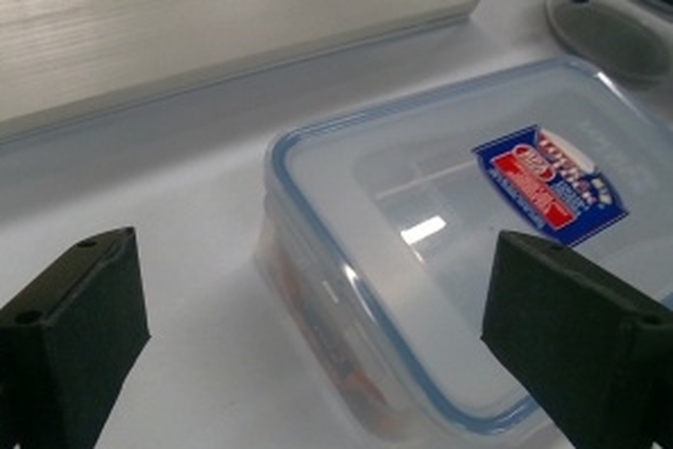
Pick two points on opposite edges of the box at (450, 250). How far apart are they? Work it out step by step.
Actual size ~ 18.9 cm
Opposite edges: (317, 352), (636, 109)
Size in pixels = sqrt((636 - 317)**2 + (352 - 109)**2) = 401 px
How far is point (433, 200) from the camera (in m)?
0.172
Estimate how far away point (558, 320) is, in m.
0.087
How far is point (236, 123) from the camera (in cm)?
27.2
